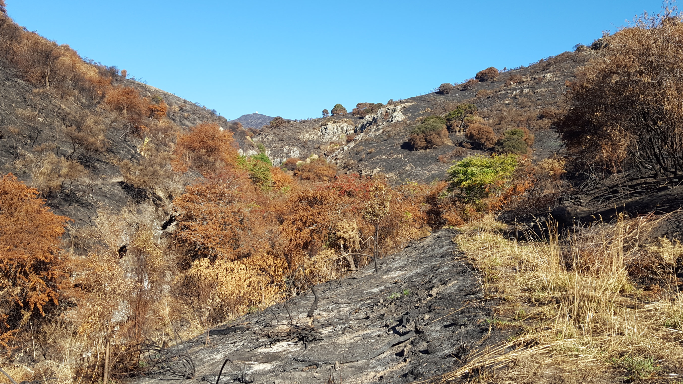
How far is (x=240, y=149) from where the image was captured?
54.5 m

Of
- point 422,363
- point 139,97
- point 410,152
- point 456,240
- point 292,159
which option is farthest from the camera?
point 292,159

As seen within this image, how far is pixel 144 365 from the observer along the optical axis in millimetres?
5659

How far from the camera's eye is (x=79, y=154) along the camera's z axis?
21.5m

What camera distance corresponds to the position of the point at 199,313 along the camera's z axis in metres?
13.6

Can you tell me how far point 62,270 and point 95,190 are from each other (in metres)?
7.94

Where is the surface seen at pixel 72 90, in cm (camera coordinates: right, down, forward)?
(-1815, -682, 2583)

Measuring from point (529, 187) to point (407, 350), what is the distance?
19.3m

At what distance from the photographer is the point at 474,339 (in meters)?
3.50

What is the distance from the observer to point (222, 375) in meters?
4.47

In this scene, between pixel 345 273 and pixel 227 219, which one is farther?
pixel 227 219

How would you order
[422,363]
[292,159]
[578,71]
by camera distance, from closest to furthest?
[422,363], [578,71], [292,159]

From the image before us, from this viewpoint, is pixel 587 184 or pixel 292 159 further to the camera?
pixel 292 159

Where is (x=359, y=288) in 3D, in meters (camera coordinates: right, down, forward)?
(0.36, 1.93, 7.95)

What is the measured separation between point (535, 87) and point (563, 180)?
143ft

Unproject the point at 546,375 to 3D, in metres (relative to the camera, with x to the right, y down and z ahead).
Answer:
(1.38, 1.23, 2.71)

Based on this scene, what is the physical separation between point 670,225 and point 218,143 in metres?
35.6

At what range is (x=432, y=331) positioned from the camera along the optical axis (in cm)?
406

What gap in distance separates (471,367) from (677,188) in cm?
947

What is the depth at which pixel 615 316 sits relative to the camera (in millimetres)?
3264

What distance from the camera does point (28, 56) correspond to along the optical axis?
2443cm

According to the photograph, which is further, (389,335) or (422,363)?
(389,335)

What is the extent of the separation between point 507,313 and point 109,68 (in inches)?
2343
